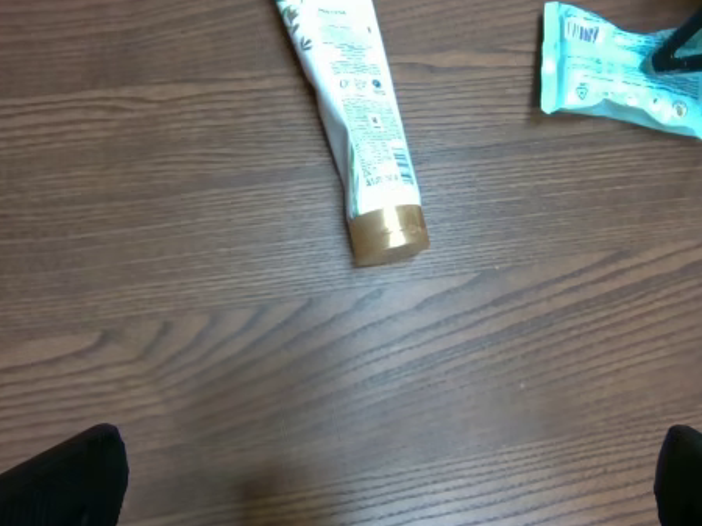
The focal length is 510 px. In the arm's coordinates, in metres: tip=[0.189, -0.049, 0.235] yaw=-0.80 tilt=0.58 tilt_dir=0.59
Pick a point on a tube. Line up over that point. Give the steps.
Tube: at (329, 17)
Spot straight below the gripper: (336, 367)
Offset right in the picture ≈ -0.010 m
Offset up in the picture ≈ 0.228 m
Picture right, in the arm's axes = (cos(yaw), sin(yaw)) = (cos(-0.80), sin(-0.80)) = (0.697, -0.717)
Picture up, in the arm's axes = (-sin(yaw), cos(yaw)) = (0.717, 0.697)
Move = offset right × picture right + offset up × picture up = -0.010 × (0.697, -0.717) + 0.228 × (0.717, 0.697) = (0.157, 0.166) m
Goal = tip + move = (0.189, -0.049) + (0.157, 0.166) = (0.346, 0.117) m
Distance to move = √(0.157² + 0.166²) = 0.228 m
Lined up before moving (within 0.02 m)? 0.228 ≥ 0.02, so no
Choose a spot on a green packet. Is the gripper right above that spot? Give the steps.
Green packet: at (596, 80)
Spot straight below the gripper: (336, 367)
Offset right in the picture ≈ 0.176 m
Offset up in the picture ≈ 0.200 m
Picture right, in the arm's axes = (cos(yaw), sin(yaw)) = (cos(-0.80), sin(-0.80)) = (0.697, -0.717)
Picture up, in the arm's axes = (-sin(yaw), cos(yaw)) = (0.717, 0.697)
Move = offset right × picture right + offset up × picture up = 0.176 × (0.697, -0.717) + 0.200 × (0.717, 0.697) = (0.266, 0.013) m
Goal = tip + move = (0.189, -0.049) + (0.266, 0.013) = (0.455, -0.036) m
Distance to move = √(0.266² + 0.013²) = 0.266 m
Lined up (within 0.02 m)? 0.266 ≥ 0.02, so no
